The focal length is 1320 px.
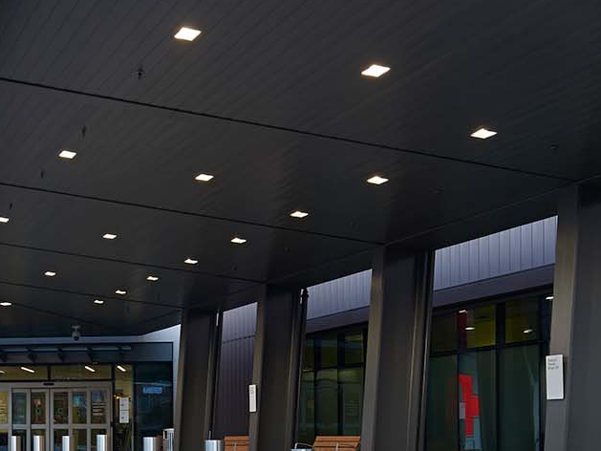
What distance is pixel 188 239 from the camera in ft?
74.1

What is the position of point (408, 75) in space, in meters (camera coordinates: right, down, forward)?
(0.99, -1.43, 12.94)

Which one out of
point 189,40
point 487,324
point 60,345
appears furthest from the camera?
point 60,345

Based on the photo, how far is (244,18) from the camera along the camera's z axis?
11.2m

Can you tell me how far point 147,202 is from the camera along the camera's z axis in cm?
1922

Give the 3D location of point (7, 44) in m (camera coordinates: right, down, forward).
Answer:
(-2.61, -1.63, 11.61)

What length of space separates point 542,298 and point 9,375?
65.6 feet

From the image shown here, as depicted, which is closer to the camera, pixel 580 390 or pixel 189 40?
pixel 189 40

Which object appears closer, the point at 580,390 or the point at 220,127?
the point at 220,127

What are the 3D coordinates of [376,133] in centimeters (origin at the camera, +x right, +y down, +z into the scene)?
(83, -104, 1523)

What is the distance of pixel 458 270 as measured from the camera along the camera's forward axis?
27622mm

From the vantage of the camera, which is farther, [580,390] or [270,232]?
[270,232]

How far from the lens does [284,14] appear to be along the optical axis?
36.6 feet

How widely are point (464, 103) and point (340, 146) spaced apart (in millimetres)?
2254

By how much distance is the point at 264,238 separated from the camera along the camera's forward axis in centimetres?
2262

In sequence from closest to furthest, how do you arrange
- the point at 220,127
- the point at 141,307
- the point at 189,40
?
the point at 189,40
the point at 220,127
the point at 141,307

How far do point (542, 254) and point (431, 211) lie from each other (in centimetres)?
488

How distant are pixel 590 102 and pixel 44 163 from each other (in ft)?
21.4

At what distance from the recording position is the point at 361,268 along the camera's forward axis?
1048 inches

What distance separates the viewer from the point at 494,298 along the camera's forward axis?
26.3 metres

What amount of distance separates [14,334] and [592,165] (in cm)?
2569

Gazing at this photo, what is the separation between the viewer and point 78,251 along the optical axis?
23548 mm

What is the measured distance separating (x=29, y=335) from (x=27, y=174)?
2328 centimetres
